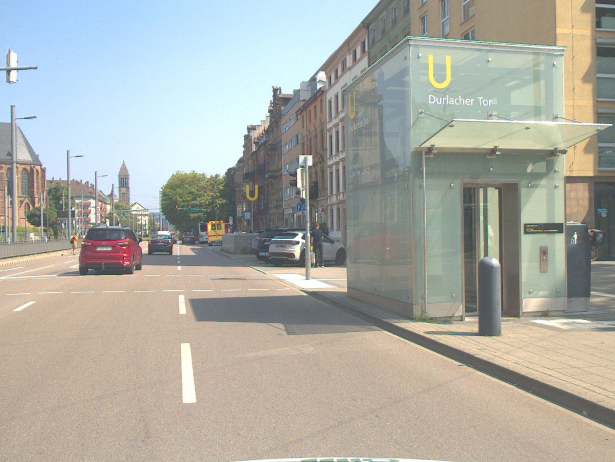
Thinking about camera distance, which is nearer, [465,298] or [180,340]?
[180,340]

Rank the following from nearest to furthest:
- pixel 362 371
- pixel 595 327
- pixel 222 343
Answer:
pixel 362 371 → pixel 222 343 → pixel 595 327

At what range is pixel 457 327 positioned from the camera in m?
9.06

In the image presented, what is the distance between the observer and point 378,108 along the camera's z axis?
11.2 meters

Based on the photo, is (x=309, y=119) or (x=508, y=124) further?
(x=309, y=119)

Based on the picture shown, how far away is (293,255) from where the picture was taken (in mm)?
26013

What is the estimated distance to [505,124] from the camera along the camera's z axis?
1005cm

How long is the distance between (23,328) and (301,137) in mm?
65036

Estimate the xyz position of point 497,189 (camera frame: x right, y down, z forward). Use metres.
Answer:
(3.29, -0.69, 10.66)

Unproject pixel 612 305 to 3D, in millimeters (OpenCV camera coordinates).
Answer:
(5747, 1334, 11620)

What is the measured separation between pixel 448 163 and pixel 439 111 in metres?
0.79

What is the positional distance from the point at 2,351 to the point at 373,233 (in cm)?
635

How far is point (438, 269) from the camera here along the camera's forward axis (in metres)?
9.77

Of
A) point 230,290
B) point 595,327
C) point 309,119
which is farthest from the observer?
point 309,119

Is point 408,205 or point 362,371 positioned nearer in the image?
point 362,371

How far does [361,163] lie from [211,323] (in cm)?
421

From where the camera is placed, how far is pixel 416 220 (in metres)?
9.64

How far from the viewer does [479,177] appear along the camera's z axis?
9.94 meters

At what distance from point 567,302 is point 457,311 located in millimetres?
2078

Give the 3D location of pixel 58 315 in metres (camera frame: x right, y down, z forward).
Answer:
(-4.44, 1.44, 11.16)

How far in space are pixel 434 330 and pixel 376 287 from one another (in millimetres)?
2919

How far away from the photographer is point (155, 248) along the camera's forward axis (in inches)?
1694

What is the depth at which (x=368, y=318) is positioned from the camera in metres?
10.5
